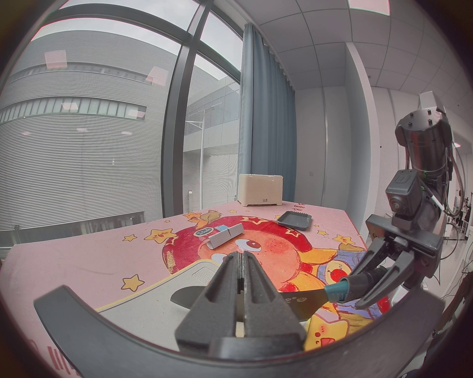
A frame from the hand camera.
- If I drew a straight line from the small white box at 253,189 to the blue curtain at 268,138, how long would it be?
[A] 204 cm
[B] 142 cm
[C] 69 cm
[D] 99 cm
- [C]
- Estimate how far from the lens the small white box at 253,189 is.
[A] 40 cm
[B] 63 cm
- [B]
